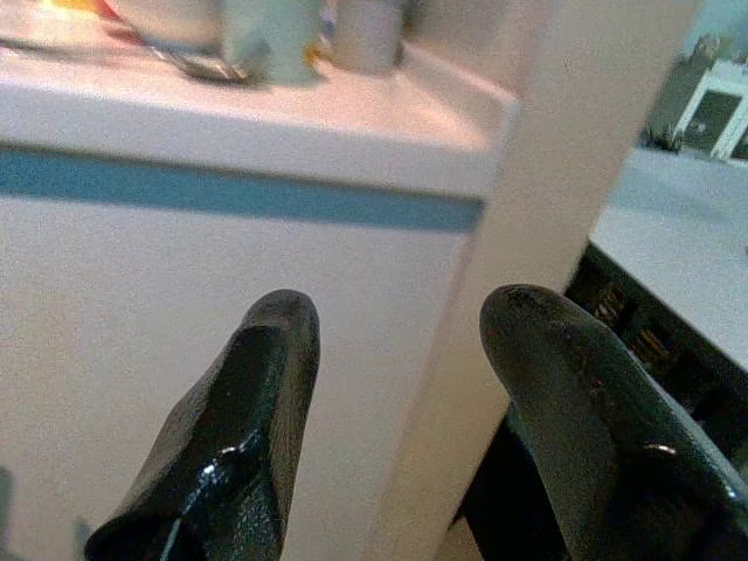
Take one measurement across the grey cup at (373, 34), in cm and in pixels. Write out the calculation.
True size ≈ 7.9 cm
Opposite edges: (335, 28), (401, 39)
Size in pixels = sqrt((401 - 335)^2 + (39 - 28)^2) = 67 px
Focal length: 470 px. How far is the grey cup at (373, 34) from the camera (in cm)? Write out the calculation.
Distance from the camera = focal length * true size / size in pixels = 470 * 7.9 / 67 = 55.4 cm
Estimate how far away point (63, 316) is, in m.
0.365
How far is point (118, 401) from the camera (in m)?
0.421
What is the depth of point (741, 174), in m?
0.854
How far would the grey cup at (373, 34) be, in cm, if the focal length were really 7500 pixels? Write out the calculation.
Distance from the camera = focal length * true size / size in pixels = 7500 * 7.9 / 67 = 884.3 cm
